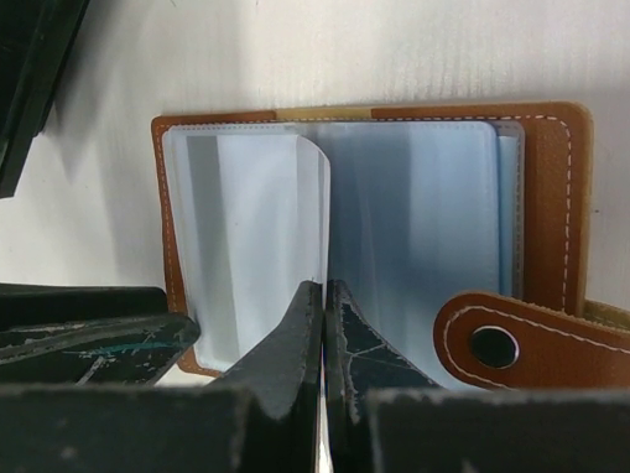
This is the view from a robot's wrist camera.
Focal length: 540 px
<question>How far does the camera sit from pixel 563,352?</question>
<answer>11.7 centimeters from the camera.</answer>
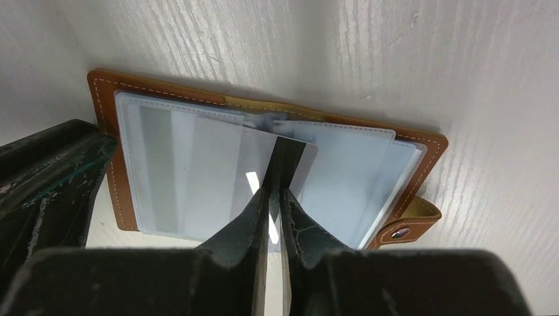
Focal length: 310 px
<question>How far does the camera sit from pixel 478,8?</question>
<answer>11.1 centimeters from the camera.</answer>
